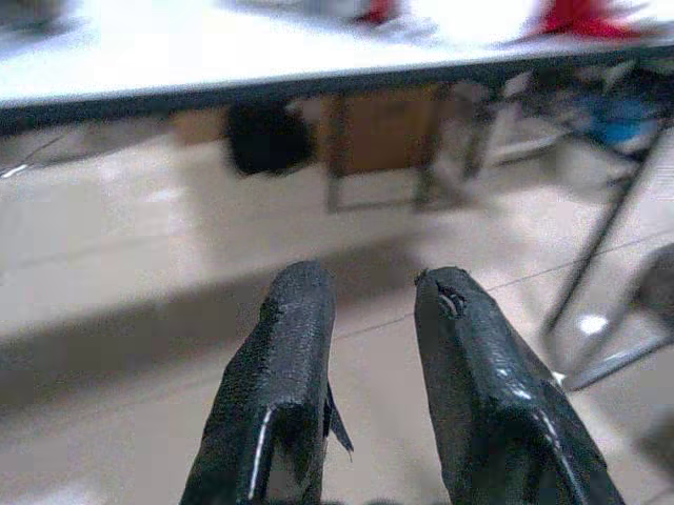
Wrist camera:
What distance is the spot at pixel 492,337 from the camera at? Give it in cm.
6.7 cm
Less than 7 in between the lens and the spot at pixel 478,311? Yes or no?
yes
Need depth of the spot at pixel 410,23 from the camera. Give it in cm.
46.9 cm
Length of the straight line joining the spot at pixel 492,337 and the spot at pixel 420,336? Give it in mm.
28 mm
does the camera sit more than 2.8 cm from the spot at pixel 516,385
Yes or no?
yes
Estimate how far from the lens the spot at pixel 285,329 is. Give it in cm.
7.0 cm
